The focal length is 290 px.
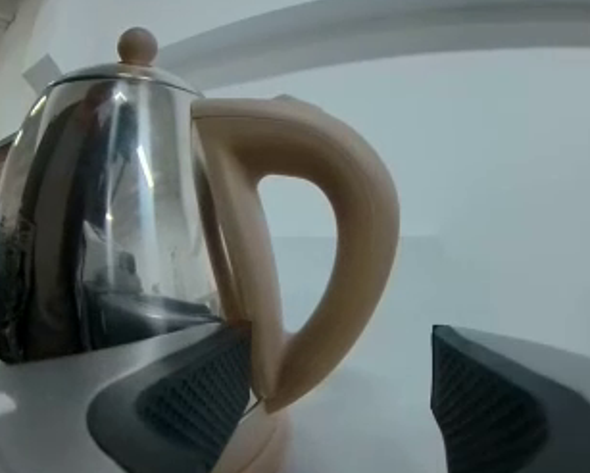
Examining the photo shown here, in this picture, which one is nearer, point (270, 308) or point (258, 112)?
point (258, 112)

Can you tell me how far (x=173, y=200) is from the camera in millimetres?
119

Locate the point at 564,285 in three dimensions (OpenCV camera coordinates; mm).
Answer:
(781, 180, 655)

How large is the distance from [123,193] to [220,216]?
42mm

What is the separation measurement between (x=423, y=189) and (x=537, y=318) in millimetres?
538

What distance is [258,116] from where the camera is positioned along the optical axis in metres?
0.108

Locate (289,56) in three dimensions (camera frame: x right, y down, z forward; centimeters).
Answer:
(-3.6, -61.8, 89.5)

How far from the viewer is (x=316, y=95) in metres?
0.877

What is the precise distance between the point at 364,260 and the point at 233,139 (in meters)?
0.072

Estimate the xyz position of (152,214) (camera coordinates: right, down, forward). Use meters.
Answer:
(-0.059, -0.008, 0.118)

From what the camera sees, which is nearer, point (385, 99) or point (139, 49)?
point (139, 49)

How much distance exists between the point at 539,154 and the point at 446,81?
1.155 feet

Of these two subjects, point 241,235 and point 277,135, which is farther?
point 241,235

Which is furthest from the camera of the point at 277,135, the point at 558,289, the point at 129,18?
the point at 129,18

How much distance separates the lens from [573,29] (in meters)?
0.499

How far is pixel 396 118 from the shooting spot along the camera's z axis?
0.787m

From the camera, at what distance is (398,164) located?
2.647 feet

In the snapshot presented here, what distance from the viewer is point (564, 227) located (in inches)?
24.92

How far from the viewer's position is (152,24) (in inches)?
38.05

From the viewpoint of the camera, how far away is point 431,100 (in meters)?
0.735

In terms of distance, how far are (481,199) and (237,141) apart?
0.827 m

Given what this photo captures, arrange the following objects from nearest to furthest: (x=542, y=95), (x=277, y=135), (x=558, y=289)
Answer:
(x=277, y=135)
(x=542, y=95)
(x=558, y=289)

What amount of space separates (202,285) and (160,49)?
1.204 meters
